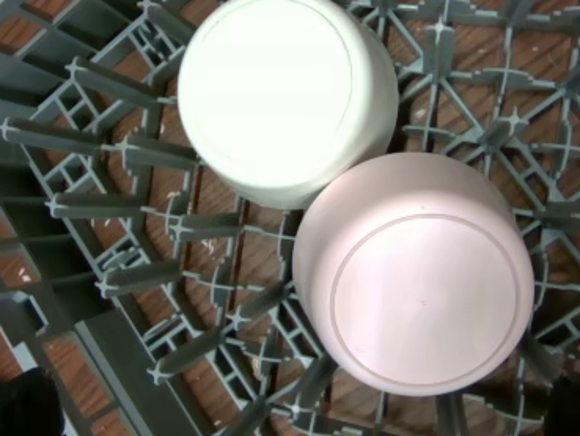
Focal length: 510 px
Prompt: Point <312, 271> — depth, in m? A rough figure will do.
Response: Approximately 0.23 meters.

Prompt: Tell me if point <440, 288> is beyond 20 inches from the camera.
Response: no

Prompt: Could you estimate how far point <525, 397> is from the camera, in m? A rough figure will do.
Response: Its depth is about 0.30 meters.

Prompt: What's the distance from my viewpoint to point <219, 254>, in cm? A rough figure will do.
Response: 35 centimeters or so.

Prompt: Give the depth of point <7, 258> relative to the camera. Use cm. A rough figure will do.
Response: Estimated at 32 centimeters.

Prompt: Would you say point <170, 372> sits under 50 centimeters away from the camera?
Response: yes

